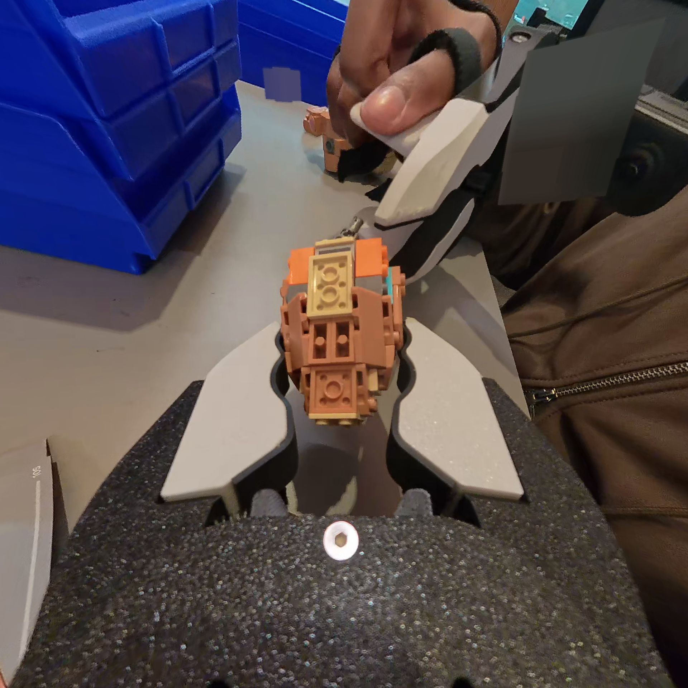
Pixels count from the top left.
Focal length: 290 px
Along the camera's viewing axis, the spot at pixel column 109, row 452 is 14.6cm out.
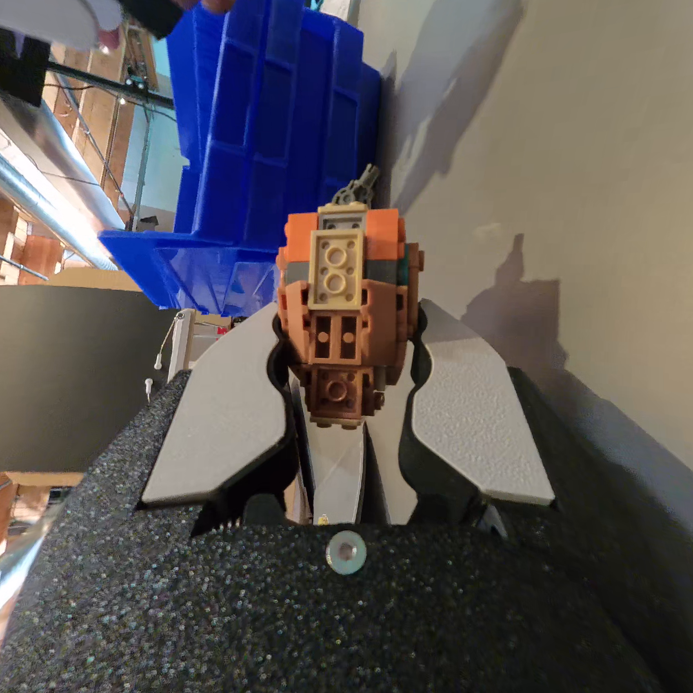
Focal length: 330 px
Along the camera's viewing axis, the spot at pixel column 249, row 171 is 21.1cm out.
